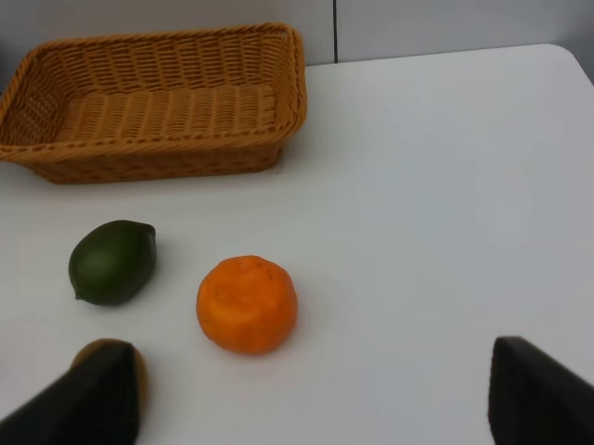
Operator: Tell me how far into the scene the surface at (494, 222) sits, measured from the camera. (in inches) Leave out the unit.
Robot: 19.6
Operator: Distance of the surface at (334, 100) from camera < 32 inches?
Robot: Yes.
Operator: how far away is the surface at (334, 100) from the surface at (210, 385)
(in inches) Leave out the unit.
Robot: 14.2
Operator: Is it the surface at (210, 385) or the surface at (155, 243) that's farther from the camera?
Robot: surface at (155, 243)
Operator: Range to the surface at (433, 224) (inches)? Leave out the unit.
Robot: 19.7
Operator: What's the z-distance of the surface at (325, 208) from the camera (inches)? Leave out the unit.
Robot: 20.6
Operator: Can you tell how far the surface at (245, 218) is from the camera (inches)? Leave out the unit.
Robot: 20.5
